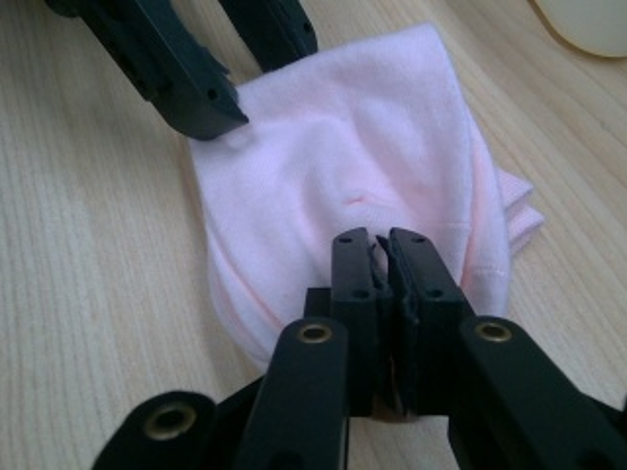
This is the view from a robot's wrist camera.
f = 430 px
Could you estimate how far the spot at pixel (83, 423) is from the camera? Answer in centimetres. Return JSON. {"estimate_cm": 10.3}
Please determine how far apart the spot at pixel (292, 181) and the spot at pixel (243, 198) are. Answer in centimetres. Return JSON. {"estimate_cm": 1.2}
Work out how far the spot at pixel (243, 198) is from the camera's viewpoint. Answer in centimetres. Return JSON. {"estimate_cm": 9.9}
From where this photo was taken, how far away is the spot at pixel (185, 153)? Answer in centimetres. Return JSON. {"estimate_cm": 13.7}
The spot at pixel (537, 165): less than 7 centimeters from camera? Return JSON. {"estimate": false}
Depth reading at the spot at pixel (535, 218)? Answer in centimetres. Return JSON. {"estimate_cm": 13.0}
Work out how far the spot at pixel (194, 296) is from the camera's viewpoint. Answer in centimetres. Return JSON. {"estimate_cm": 11.8}
